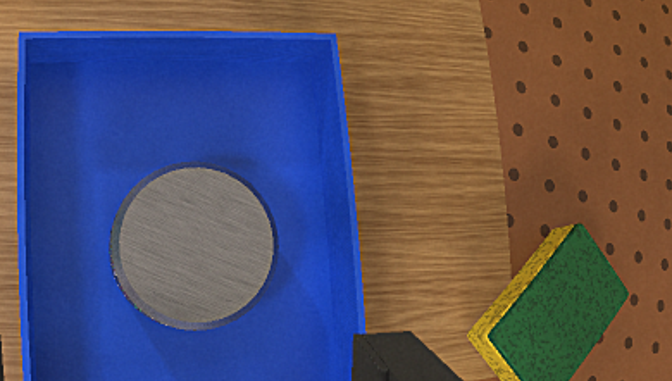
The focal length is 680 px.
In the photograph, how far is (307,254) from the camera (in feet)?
1.251

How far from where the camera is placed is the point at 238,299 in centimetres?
32.8

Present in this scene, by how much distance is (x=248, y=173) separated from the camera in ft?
1.235

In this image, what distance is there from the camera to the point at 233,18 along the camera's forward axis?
392 millimetres

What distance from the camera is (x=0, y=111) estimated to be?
0.334 metres

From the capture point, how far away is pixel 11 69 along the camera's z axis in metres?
0.339
